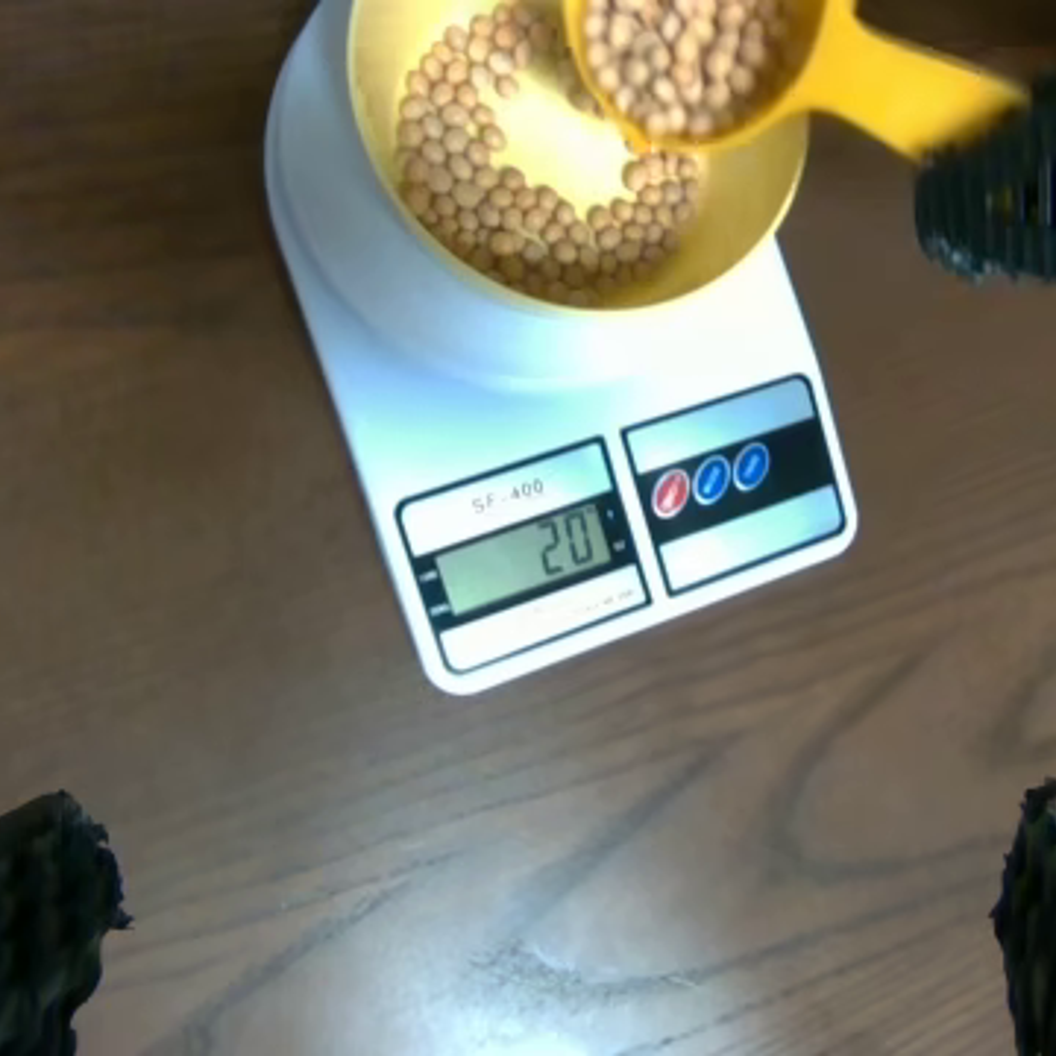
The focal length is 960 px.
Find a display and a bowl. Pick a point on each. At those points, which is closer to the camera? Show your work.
Display: at (535, 550), depth ≈ 29.0 cm
Bowl: at (356, 74), depth ≈ 22.9 cm
Depths: 22.9 < 29.0
Closer: bowl
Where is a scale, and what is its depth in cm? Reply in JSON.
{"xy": [368, 353], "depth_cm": 27.7}
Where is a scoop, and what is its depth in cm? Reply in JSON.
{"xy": [690, 63], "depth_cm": 20.7}
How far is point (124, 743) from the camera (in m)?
0.277
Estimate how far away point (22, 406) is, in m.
0.278
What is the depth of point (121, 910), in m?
0.273
